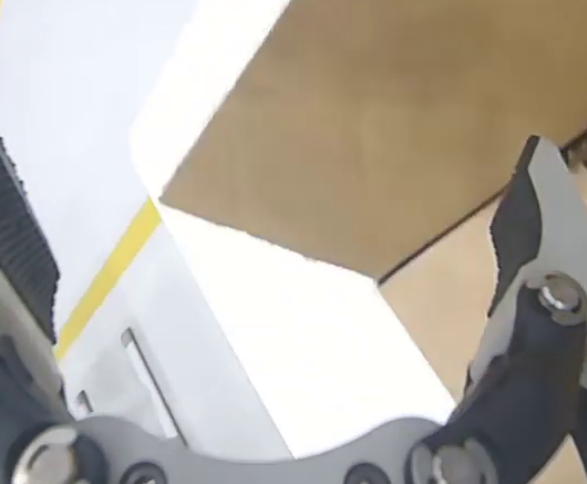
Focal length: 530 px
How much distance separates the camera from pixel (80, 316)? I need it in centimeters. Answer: 245.7
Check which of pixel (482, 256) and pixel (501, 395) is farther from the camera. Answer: pixel (482, 256)
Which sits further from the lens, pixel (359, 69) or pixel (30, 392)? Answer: pixel (359, 69)
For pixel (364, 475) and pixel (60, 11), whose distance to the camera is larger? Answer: pixel (60, 11)
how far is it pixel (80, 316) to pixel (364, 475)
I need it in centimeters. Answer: 259.7
